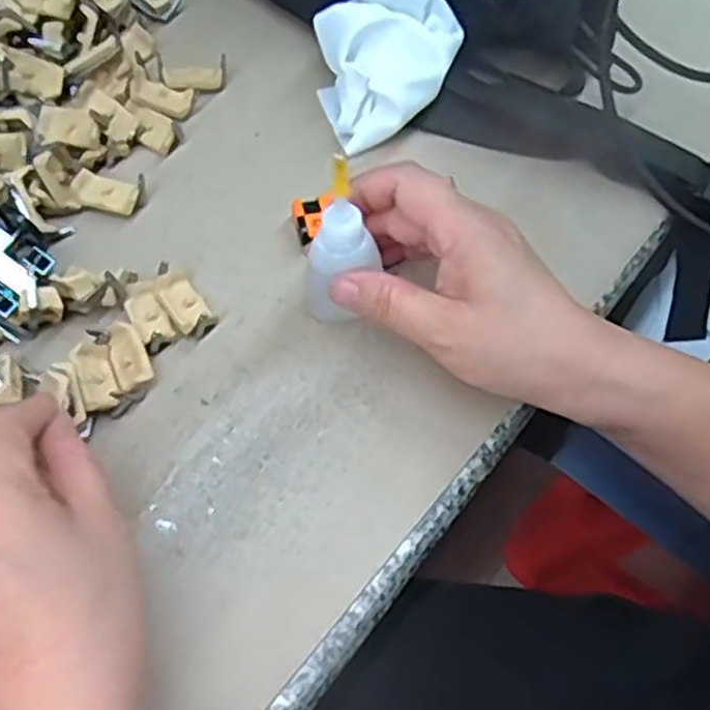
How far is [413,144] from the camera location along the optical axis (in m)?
0.42

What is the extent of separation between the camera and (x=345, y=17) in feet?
1.33

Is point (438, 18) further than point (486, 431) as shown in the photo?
Yes

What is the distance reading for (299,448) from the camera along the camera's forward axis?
0.35 m

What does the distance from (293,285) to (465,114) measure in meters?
0.13

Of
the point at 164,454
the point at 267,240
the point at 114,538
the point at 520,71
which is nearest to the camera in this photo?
the point at 114,538

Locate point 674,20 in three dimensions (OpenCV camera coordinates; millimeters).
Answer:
(158, -165, 406)

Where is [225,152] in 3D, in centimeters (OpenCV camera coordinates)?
(-6.8, -10.5, 42.1)

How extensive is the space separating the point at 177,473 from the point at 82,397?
5.1cm

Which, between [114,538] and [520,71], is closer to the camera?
[114,538]

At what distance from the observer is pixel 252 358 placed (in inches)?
14.24

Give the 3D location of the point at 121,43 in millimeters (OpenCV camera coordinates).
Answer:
(-122, -163, 425)

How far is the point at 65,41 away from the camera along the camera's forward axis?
1.368 feet

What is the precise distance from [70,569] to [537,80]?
0.35m

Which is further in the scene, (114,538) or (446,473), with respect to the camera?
(446,473)

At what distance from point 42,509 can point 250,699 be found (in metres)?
0.12

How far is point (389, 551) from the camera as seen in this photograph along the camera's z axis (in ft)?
1.07

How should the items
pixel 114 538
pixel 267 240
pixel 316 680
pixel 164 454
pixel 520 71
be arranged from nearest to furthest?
pixel 114 538, pixel 316 680, pixel 164 454, pixel 267 240, pixel 520 71

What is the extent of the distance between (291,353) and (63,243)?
0.410 feet

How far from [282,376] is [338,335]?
33mm

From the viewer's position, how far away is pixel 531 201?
0.42 metres

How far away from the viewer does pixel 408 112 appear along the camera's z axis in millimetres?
408

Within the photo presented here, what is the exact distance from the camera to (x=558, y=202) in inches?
16.42
